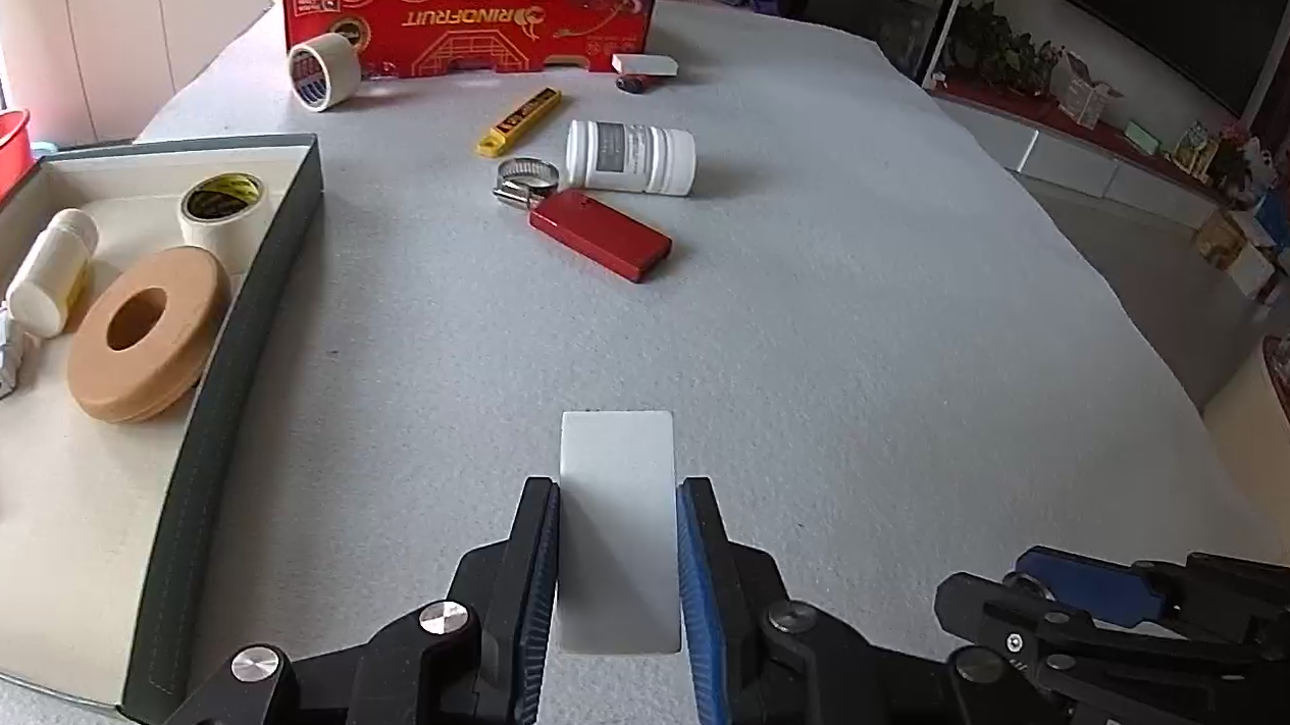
To carry the tape roll at (326, 70) over to the white rectangular block at (616, 563), should the arm head toward the left side of the frame?
A. yes B. no
B.
If I'm looking into the lens and want the white rectangular block at (616, 563) moved next to the tape roll at (326, 70), do I move it to my left or right?
A. right B. left
A.
